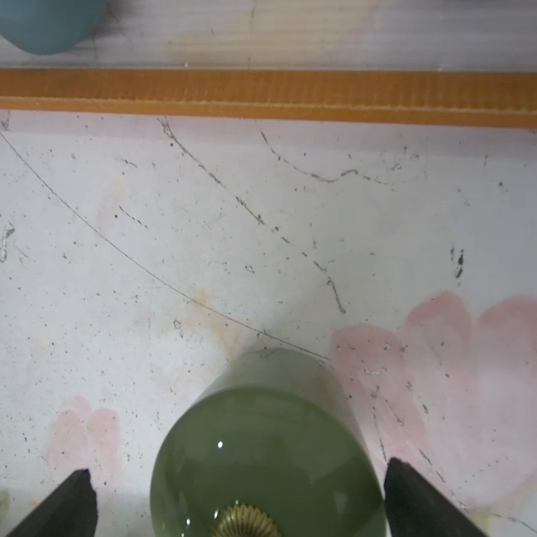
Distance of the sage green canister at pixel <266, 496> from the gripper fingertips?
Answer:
around 10 mm
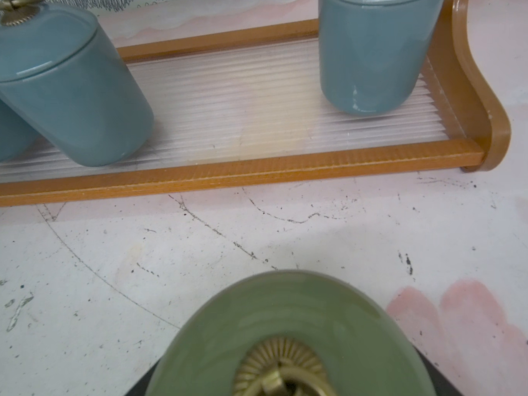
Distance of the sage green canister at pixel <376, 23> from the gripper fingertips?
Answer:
around 165 mm
